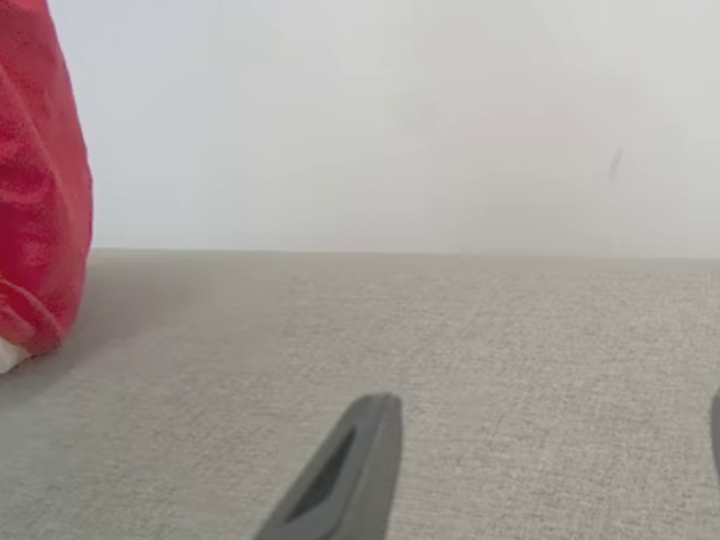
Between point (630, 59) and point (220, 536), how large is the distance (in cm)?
40.5

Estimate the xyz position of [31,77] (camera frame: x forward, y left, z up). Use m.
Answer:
(0.341, 0.115, 0.068)

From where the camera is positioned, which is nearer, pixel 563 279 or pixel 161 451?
pixel 161 451

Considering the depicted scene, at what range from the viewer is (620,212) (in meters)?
0.545

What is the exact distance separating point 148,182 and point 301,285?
360mm

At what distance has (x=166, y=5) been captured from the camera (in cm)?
65.7

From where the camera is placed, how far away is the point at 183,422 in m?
0.301

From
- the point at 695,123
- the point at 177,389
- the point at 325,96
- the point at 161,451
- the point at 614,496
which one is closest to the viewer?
the point at 614,496

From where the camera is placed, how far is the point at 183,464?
0.276 metres

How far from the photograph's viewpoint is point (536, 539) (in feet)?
0.668

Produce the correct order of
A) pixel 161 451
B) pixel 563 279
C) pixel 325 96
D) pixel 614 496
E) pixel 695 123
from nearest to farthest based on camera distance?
pixel 614 496, pixel 161 451, pixel 563 279, pixel 695 123, pixel 325 96

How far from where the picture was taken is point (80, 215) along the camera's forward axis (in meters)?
0.362

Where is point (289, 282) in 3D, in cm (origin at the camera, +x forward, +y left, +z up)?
(41.6, 3.2, -0.7)

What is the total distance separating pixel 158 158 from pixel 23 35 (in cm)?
38.2

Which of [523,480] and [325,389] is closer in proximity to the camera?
[523,480]

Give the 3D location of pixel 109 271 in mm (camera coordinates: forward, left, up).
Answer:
(473, 128, -3)

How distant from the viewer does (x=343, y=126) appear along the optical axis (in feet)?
2.054

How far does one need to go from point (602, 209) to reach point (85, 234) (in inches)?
13.25

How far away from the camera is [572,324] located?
0.314 m

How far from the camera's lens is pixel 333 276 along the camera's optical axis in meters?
0.421

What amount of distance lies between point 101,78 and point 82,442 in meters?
0.467

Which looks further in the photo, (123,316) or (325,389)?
(123,316)

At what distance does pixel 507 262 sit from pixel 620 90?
181mm
